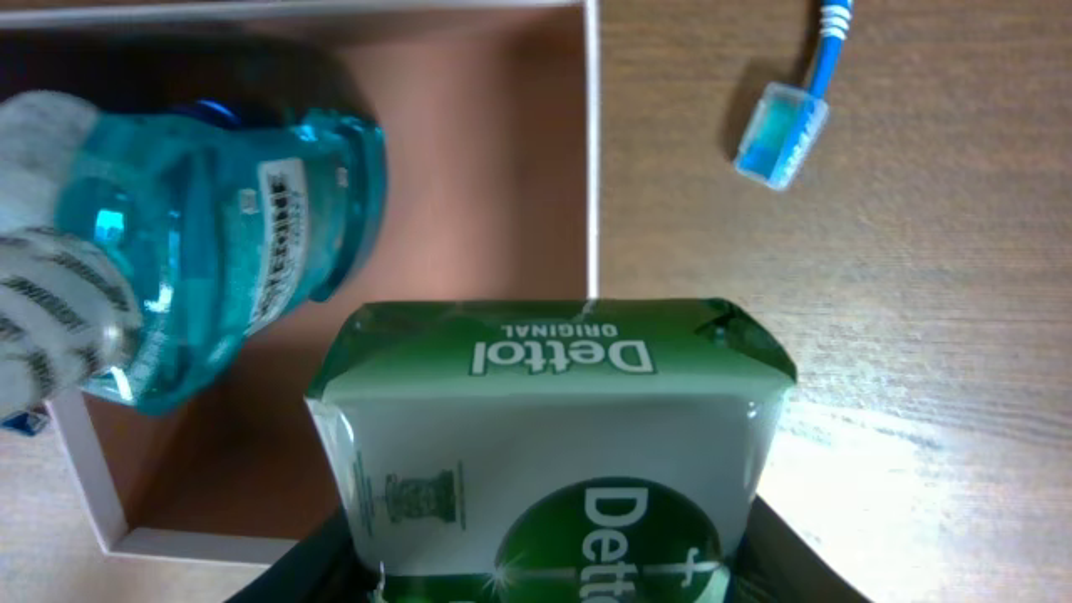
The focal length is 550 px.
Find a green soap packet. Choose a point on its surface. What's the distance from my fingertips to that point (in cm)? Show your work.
Where the fingertips would meet: at (530, 499), depth ≈ 9.5 cm
Green soap packet: at (545, 429), depth ≈ 6.1 cm
Ahead = object depth - fingertip depth = 6.1 - 9.5 = -3.4 cm
Right of the fingertips ≈ 0.2 cm
Down from the fingertips ≈ -2.0 cm
Straight-line distance = √(ahead² + right² + down²) = √((-3.4)² + 0.2² + (-2.0)²) = 3.9 cm
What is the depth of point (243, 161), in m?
0.143
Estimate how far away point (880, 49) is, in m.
0.211
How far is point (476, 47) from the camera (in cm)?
22.2
